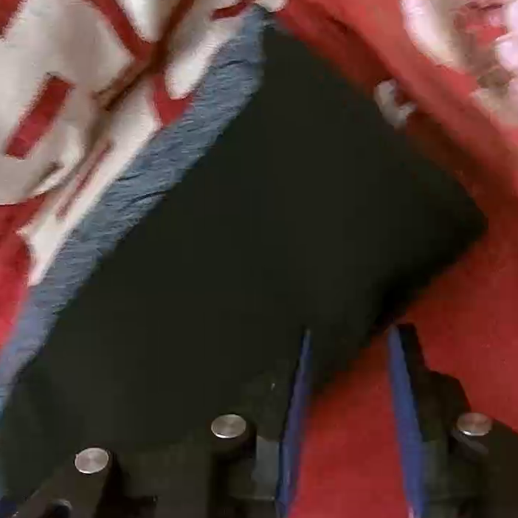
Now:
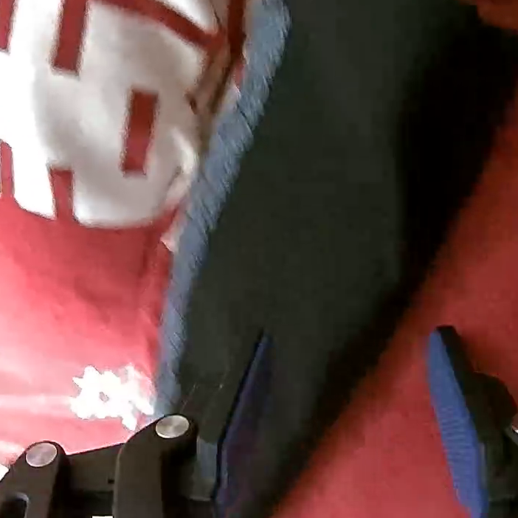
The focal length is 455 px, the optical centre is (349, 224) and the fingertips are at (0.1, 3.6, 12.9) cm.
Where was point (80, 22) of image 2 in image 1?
out of view
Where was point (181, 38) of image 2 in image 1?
[116, 39]
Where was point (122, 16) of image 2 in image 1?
out of view
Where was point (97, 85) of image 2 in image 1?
[17, 56]
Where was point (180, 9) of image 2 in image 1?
[129, 9]
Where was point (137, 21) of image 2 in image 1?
[82, 3]
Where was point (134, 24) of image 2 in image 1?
[78, 6]
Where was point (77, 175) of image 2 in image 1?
out of view
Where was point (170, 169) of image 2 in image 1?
[50, 161]
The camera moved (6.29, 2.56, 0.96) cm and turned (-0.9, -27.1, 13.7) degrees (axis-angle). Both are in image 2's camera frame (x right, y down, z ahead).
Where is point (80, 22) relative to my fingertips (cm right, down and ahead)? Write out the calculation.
In image 1: out of view, so can't triangulate
Depth ≈ 21.7 cm
Right of the camera ≈ -16.1 cm
Down from the camera ≈ -12.1 cm
From the fingertips = (right, down, depth) - fingertips = (-16.1, -12.1, 21.7) - (0.1, 3.6, 12.9) = (-16.2, -15.7, 8.8) cm
If I closed now, would that point be between the fingertips? no
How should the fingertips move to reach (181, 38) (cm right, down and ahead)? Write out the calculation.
In image 1: (116, 39)
Lens distortion: too large to triangulate
Depth ≈ 25.4 cm
Right of the camera ≈ -10.5 cm
Down from the camera ≈ -11.6 cm
From the fingertips = (right, down, depth) - fingertips = (-10.5, -11.6, 25.4) - (0.1, 3.6, 12.9) = (-10.6, -15.2, 12.5) cm
If I closed now, would that point be between the fingertips? no
